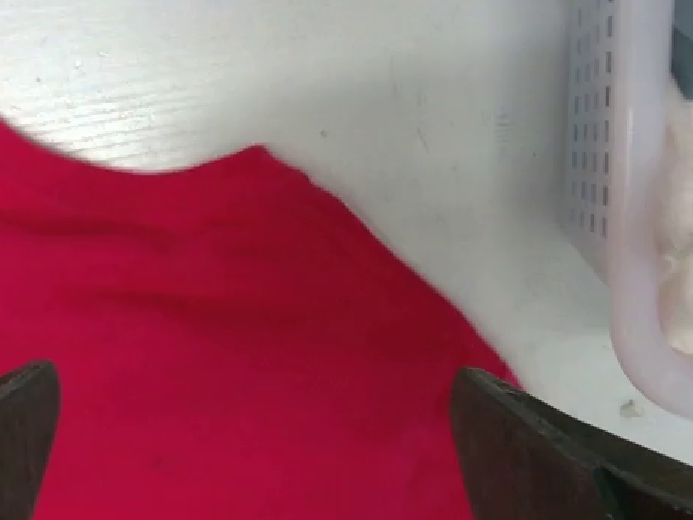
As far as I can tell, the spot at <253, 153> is 25.7 cm from the camera.
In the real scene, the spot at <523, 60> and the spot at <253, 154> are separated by 11.6 cm, point to point.
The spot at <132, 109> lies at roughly 24.5 cm from the camera.
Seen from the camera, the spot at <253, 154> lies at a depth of 25.7 cm.
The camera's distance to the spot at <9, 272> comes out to 24.3 cm.
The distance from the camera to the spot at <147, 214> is 25.2 cm.
